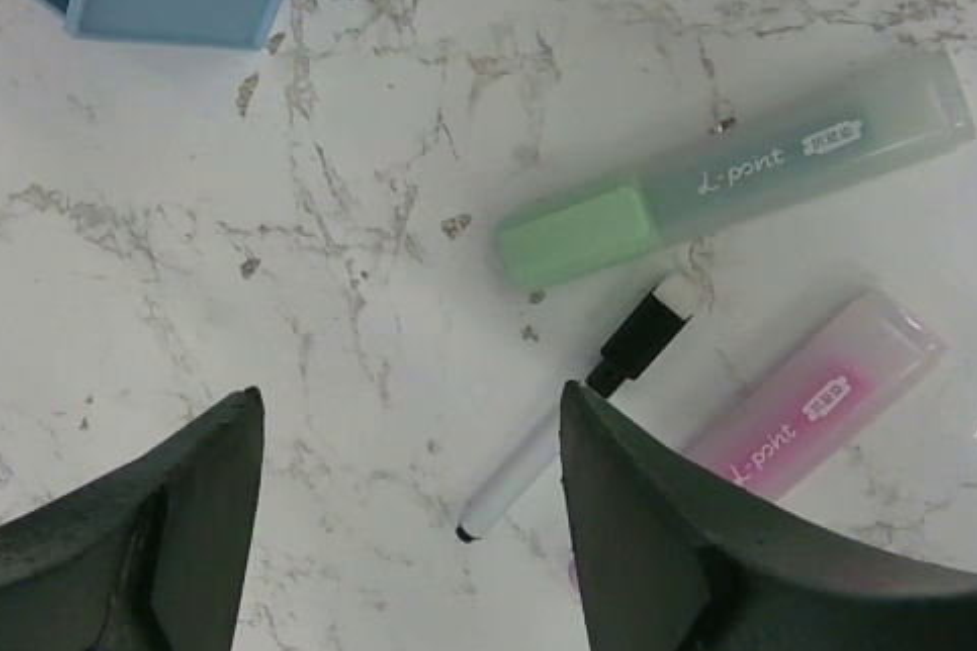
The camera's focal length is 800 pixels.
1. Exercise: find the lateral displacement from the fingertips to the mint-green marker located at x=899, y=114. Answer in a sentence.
The side offset from the fingertips to the mint-green marker located at x=899, y=114 works out to 10.9 centimetres to the right.
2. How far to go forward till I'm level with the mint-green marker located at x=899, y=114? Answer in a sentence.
The approach depth from the fingertips to the mint-green marker located at x=899, y=114 is about 6.4 centimetres.
